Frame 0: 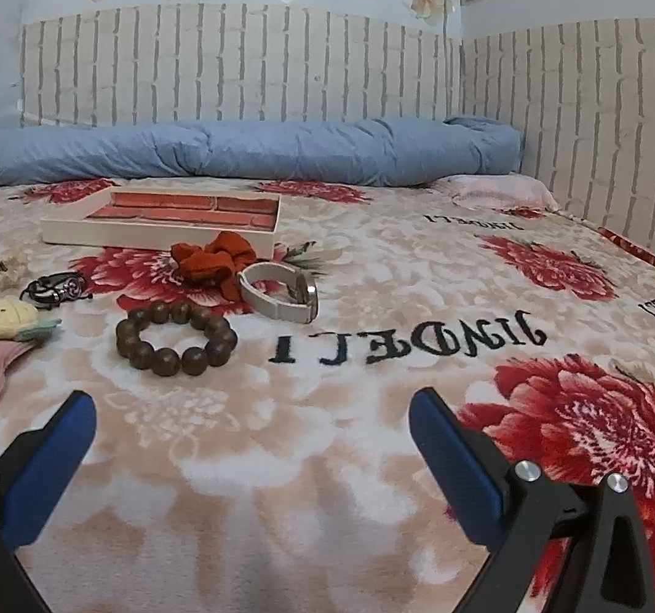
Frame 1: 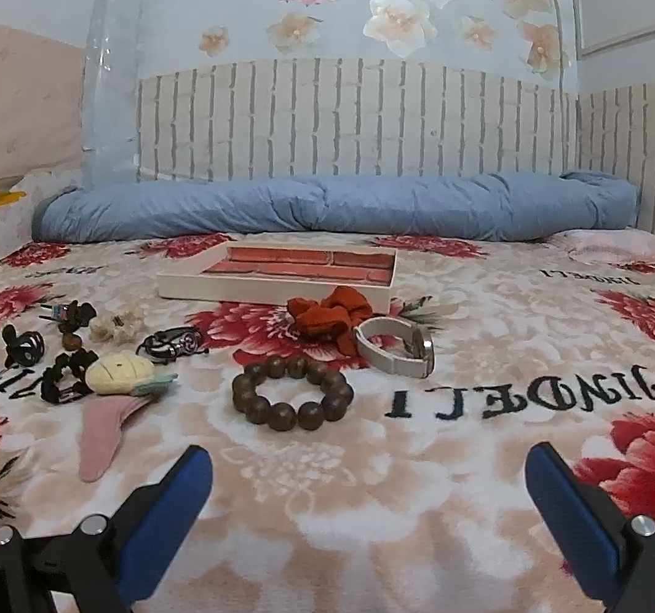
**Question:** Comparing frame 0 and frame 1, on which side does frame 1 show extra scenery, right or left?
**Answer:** left

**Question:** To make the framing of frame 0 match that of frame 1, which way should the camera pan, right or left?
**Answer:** left

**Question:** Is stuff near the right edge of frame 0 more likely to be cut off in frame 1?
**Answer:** yes

